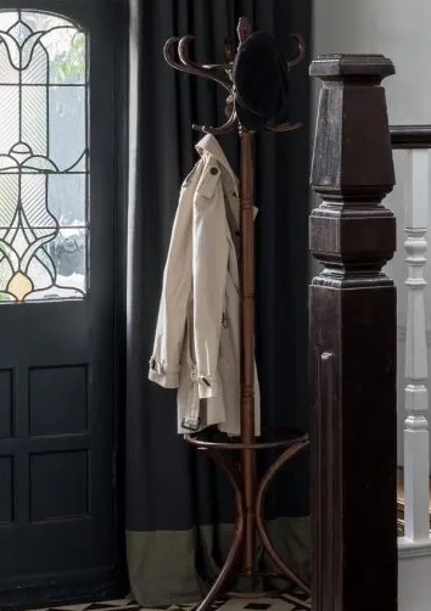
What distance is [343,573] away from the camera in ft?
10.3

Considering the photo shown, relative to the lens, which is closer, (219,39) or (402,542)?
(402,542)

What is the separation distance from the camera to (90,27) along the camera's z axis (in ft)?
17.7

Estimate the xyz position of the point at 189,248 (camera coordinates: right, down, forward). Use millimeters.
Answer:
(-87, -188, 4972)

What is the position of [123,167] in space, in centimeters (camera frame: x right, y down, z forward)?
(-33, -50, 545)

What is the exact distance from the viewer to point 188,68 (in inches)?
194

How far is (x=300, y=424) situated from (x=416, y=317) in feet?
7.27

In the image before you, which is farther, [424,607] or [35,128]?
[35,128]

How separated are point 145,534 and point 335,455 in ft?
7.60

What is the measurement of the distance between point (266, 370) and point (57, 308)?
79 centimetres

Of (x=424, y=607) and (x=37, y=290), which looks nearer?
(x=424, y=607)

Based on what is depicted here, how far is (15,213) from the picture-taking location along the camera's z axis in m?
5.34

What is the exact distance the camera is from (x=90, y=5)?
538 centimetres

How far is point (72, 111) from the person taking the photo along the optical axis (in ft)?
17.7

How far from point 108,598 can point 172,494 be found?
0.46m

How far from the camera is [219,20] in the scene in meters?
5.30

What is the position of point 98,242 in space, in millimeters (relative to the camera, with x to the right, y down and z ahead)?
(-426, -228, 5438)

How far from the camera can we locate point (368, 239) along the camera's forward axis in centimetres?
312

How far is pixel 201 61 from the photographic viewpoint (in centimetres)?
529

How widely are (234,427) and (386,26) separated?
1446 mm

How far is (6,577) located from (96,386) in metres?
0.75
